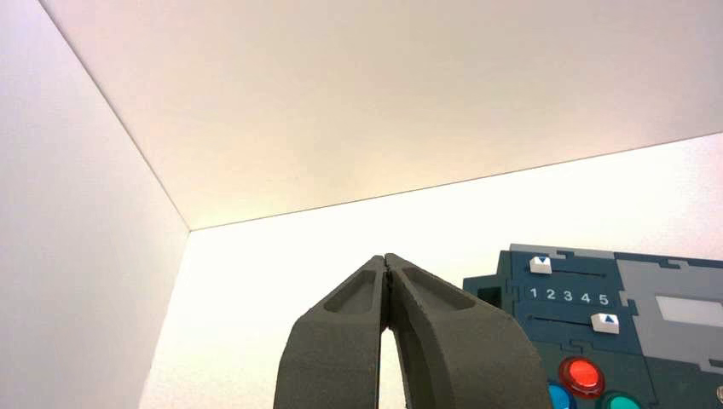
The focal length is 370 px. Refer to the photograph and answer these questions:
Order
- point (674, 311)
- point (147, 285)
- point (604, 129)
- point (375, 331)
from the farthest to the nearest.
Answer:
1. point (604, 129)
2. point (147, 285)
3. point (674, 311)
4. point (375, 331)

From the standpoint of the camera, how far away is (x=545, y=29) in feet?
1.479

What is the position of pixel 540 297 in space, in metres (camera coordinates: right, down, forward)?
(0.171, 0.086, 0.350)

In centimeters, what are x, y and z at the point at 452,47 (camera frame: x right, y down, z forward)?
(11.3, -19.8, 45.4)

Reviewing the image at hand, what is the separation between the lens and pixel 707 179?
1.730 feet

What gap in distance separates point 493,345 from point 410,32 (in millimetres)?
436

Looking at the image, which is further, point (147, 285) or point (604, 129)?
point (604, 129)

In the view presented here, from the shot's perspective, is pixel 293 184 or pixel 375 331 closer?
pixel 375 331

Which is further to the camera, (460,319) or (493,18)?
(493,18)

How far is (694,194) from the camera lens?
512mm

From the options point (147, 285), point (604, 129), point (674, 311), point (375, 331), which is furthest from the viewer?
point (604, 129)

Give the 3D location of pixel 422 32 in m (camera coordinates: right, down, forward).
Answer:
(0.074, -0.209, 0.440)

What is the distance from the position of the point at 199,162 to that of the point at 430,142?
33.3 cm

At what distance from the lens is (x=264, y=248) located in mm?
548

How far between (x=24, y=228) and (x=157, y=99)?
207mm

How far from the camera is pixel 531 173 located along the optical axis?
58.2 centimetres

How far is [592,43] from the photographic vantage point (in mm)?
469

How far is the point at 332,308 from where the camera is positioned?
9.1 cm

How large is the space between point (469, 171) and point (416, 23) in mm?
246

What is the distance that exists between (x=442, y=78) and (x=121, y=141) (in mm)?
424

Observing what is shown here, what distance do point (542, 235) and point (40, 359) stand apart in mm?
566

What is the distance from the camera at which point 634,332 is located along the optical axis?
12.37 inches

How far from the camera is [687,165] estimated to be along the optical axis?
55.1 cm
